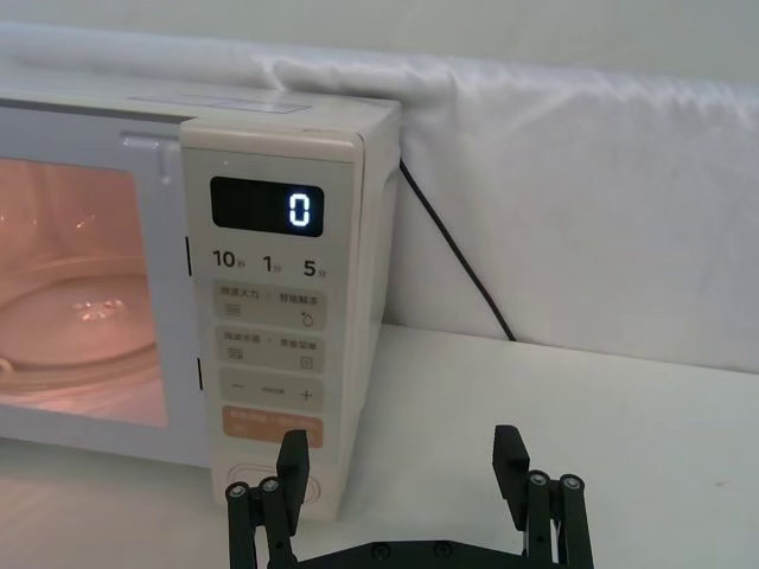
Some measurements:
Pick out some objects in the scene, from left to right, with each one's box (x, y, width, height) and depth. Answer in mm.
1. white microwave oven: [0, 68, 400, 449]; 237 mm
2. white curtain: [0, 25, 759, 346]; 481 mm

